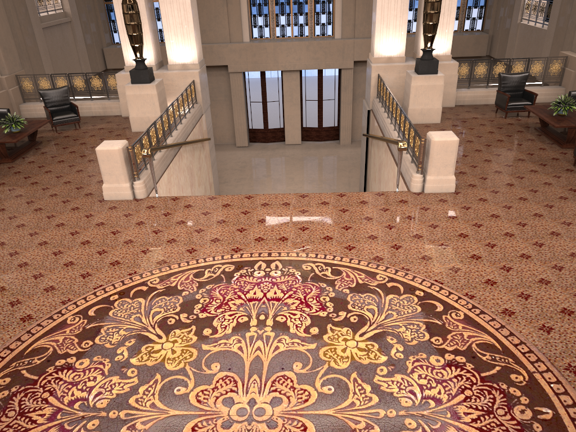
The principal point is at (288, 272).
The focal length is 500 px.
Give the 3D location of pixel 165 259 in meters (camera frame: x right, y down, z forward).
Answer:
(-1.49, -0.16, 6.00)

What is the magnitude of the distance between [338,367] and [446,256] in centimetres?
230

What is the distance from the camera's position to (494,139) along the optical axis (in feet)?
31.0

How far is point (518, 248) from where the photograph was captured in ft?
19.4

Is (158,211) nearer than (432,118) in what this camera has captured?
Yes

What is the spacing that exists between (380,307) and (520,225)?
2.69m

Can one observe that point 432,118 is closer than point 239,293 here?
No

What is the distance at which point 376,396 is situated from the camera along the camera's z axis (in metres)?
4.01

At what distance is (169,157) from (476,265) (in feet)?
18.9

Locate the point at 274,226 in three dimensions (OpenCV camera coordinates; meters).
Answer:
(-0.18, -0.62, 6.64)

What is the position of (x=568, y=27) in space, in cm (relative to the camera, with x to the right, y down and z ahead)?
(686, -599, 1210)

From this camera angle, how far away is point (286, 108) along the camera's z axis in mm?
18438

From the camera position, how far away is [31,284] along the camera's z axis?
18.5ft

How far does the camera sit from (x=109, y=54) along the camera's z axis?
1749cm

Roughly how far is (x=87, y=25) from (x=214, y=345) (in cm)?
1594

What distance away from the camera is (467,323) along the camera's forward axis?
4.77m

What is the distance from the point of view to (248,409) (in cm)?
394

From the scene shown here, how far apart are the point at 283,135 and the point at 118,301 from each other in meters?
15.2

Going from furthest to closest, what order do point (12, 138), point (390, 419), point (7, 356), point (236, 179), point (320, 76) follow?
point (320, 76)
point (236, 179)
point (12, 138)
point (7, 356)
point (390, 419)

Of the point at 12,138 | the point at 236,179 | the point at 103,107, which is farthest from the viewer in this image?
the point at 236,179

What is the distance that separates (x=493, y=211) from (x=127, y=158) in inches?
211

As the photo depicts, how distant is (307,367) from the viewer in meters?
4.32

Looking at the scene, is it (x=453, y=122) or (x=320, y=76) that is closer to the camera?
(x=453, y=122)
